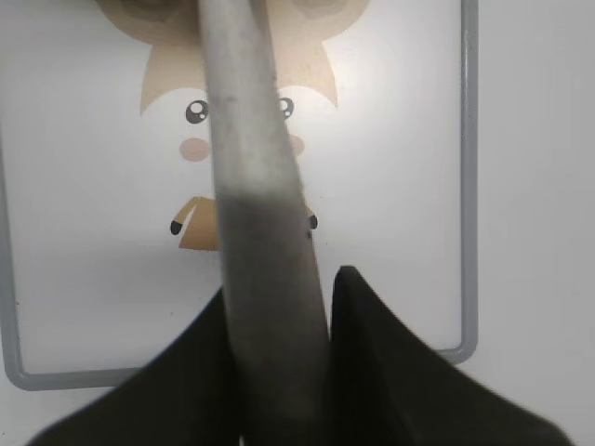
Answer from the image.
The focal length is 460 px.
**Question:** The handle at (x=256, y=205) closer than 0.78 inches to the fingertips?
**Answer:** No

